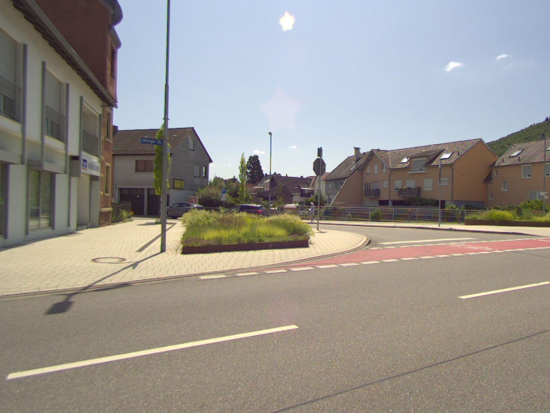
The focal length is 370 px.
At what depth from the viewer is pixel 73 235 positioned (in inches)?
533

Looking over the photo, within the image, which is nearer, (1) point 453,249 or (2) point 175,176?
(1) point 453,249

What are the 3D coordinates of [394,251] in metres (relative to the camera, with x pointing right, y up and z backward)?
(3.63, -1.33, -10.89)

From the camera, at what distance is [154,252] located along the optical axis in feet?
33.0

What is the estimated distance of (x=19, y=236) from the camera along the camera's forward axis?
11.5 metres

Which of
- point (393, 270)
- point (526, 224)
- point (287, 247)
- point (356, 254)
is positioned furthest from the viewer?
point (526, 224)

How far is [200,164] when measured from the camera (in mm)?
45341

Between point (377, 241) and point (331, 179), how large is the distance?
56895mm

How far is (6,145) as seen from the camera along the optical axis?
415 inches

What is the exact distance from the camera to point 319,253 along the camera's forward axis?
10.3 meters

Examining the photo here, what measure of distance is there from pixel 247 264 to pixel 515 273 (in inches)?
234

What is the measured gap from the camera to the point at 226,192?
140 ft

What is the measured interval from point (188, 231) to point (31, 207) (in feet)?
20.6

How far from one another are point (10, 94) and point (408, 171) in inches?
1883

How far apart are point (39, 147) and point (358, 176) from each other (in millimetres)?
55037

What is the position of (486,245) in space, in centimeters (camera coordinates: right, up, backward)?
(748, -132, -1253)

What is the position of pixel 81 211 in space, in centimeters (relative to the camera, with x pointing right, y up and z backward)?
(-941, -21, -1838)

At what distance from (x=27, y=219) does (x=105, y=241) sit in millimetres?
2587

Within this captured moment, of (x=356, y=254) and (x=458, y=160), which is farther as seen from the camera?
(x=458, y=160)

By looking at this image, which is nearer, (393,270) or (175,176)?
(393,270)

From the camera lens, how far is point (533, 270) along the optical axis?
794 cm

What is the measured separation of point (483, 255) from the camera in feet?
33.7

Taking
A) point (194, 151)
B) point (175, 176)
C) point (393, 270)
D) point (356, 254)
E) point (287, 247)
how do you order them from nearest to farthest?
point (393, 270), point (356, 254), point (287, 247), point (175, 176), point (194, 151)
